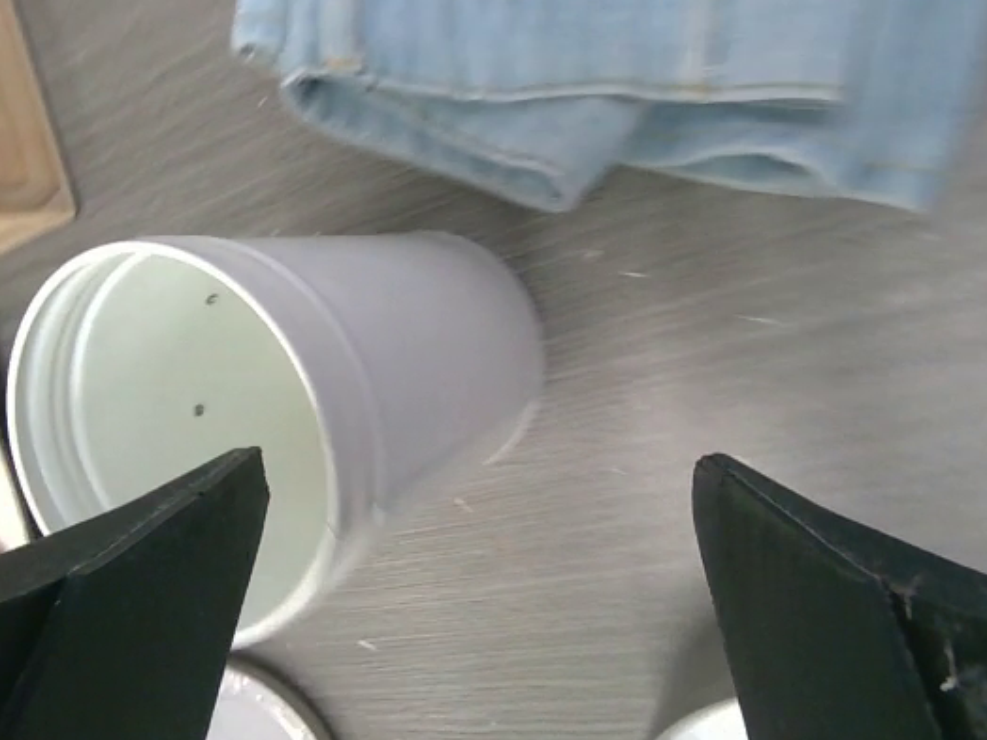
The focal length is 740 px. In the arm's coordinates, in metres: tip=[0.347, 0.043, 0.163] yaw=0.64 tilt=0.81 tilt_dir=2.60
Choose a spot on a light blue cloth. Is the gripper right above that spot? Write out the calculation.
Light blue cloth: at (517, 59)
Going straight down, the gripper lands at: (629, 373)
Error right in the image ~ -0.035 m
Error up in the image ~ 0.112 m
Image right, in the arm's axes = (cos(yaw), sin(yaw)) = (cos(0.64), sin(0.64)) = (0.802, 0.597)
Image up, in the arm's axes = (-sin(yaw), cos(yaw)) = (-0.597, 0.802)
Move = error right * image right + error up * image up = -0.035 * (0.802, 0.597) + 0.112 * (-0.597, 0.802) = (-0.095, 0.069) m
Target = tip + move = (0.347, 0.043) + (-0.095, 0.069) = (0.252, 0.112) m
Distance to move = sqrt((-0.095)**2 + 0.069**2) = 0.117 m
Lined up (within 0.02 m)? 0.117 >= 0.02, so no
